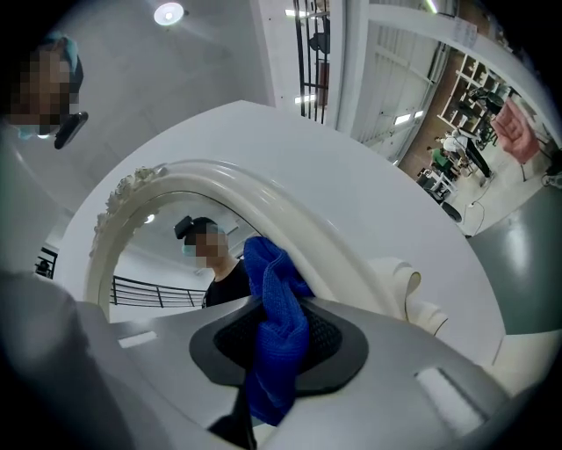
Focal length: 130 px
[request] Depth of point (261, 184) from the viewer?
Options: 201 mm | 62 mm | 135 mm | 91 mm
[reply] 135 mm
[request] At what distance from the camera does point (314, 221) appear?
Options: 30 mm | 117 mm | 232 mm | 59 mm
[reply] 117 mm
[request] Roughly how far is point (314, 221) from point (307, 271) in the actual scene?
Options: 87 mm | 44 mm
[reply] 44 mm
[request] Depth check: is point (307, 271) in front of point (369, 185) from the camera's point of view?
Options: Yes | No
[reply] Yes
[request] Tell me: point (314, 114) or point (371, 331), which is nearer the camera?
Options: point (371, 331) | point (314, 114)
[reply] point (371, 331)
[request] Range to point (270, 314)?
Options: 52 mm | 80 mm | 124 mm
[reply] 80 mm
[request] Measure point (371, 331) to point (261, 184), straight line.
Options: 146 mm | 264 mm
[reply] 146 mm
